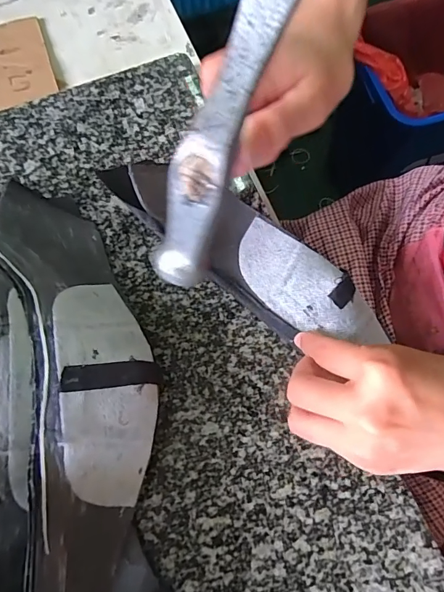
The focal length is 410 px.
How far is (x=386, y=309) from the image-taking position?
17.22 inches

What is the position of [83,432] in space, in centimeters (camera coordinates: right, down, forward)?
(-7.3, 7.6, 22.5)

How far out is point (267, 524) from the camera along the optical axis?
0.860 feet

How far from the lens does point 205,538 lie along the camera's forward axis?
0.262 meters

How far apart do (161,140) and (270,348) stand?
197mm

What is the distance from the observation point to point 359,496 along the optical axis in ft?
0.865

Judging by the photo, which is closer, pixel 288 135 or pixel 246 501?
pixel 288 135

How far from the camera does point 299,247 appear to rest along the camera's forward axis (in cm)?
31.3

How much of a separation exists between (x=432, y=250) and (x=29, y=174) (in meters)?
0.376

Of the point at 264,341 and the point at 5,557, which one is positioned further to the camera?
the point at 264,341

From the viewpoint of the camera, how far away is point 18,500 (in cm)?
22.4

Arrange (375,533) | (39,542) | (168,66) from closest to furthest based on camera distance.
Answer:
(39,542)
(375,533)
(168,66)

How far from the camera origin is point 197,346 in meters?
0.300

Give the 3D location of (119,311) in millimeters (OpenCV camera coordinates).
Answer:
(-66, 12, 279)

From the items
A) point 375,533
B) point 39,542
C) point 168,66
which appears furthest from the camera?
point 168,66

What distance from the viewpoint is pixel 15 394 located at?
0.223 meters

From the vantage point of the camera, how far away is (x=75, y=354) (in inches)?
9.23

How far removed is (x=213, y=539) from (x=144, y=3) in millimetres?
478

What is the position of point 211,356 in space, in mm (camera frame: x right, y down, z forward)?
(-5, 46, 297)

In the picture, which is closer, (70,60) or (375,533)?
(375,533)

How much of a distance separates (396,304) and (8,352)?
0.365 m

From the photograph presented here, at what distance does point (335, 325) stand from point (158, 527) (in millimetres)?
181

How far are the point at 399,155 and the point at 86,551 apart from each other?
3.050 feet
